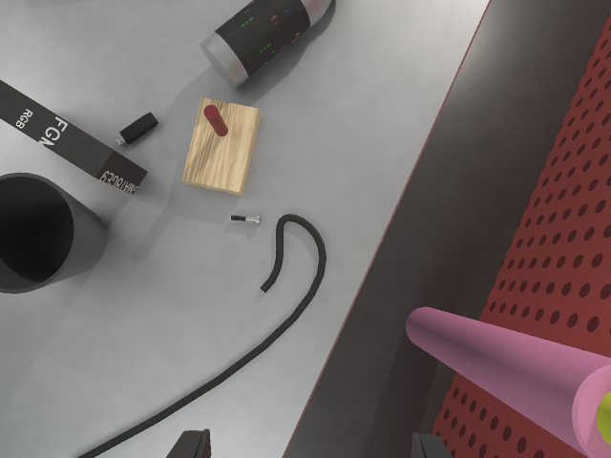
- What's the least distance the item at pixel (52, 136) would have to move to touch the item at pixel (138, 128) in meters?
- About 0.007 m
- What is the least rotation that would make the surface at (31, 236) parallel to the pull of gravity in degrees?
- About 10 degrees
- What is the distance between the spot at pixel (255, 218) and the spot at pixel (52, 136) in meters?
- About 0.171 m
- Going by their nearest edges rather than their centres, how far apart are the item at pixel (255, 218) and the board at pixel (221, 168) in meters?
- About 0.018 m
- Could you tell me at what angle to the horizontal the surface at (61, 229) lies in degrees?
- About 0 degrees
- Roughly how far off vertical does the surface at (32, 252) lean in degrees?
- About 10 degrees
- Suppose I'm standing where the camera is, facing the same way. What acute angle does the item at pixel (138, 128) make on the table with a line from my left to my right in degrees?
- About 36 degrees
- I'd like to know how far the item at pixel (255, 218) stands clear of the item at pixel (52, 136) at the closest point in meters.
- About 0.087 m
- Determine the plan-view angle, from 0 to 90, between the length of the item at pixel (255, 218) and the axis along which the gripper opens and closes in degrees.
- About 4 degrees
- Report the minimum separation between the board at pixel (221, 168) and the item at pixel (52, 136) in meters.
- About 0.036 m
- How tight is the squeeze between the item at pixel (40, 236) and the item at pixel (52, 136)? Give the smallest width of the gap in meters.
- About 0.019 m
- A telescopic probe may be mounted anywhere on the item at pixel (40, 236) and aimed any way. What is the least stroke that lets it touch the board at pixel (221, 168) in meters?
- About 0.079 m
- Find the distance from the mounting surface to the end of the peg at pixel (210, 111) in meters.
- About 0.048 m
